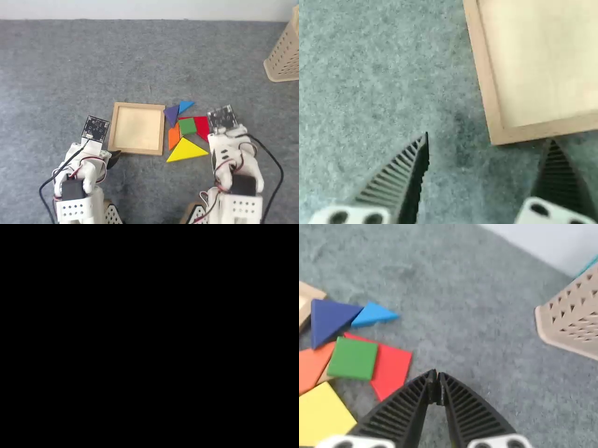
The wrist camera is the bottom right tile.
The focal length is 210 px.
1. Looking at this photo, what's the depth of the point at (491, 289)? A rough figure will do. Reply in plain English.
Somewhere near 306 mm.
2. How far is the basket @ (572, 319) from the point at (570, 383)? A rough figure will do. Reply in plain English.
About 86 mm apart.
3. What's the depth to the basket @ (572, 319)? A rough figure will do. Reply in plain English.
The depth is 264 mm.
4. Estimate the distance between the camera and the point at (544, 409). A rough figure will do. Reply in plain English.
About 253 mm.
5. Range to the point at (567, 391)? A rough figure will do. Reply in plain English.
The camera is 275 mm from the point at (567, 391).
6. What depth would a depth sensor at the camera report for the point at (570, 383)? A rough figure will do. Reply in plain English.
Around 282 mm.
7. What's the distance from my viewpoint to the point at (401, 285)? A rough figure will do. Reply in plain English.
Roughly 250 mm.
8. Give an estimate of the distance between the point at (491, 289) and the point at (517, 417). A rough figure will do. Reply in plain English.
Best guess: 172 mm.
